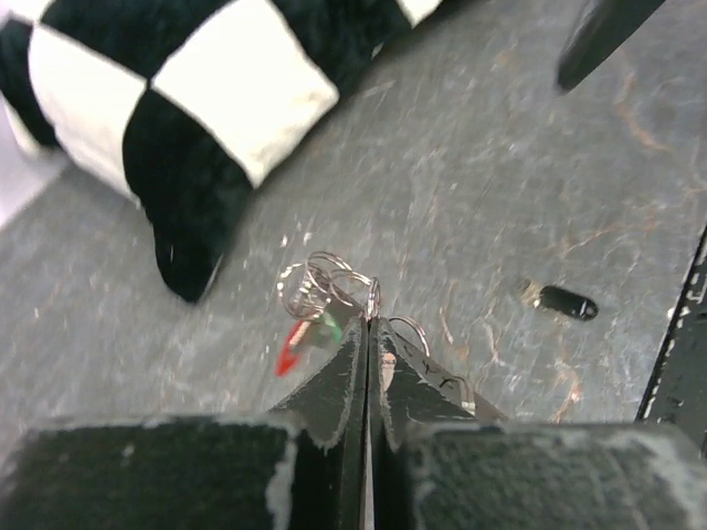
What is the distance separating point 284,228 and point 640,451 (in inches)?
19.10

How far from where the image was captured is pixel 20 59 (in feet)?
1.644

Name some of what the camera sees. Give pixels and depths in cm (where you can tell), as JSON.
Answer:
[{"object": "green tag", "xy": [331, 326]}, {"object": "red tag", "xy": [288, 353]}, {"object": "black oblong key", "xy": [559, 300], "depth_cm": 39.8}]

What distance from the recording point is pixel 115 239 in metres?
0.549

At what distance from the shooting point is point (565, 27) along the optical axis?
582 mm

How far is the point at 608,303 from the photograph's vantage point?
389 mm

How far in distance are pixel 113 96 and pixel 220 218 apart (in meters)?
0.142

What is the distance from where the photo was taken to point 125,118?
0.433 meters

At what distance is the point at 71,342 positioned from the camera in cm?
48.7

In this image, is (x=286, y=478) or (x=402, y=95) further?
(x=402, y=95)

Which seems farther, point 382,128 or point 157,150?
point 382,128

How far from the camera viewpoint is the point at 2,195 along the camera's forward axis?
0.615 m

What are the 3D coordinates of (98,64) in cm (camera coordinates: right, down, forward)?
(-23.1, -18.2, 44.2)

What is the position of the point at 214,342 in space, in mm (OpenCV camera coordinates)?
(-129, 73, 451)

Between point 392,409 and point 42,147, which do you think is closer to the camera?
point 392,409

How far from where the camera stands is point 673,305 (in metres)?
0.377

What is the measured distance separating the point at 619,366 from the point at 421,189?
0.811ft

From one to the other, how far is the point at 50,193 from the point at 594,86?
2.185 ft
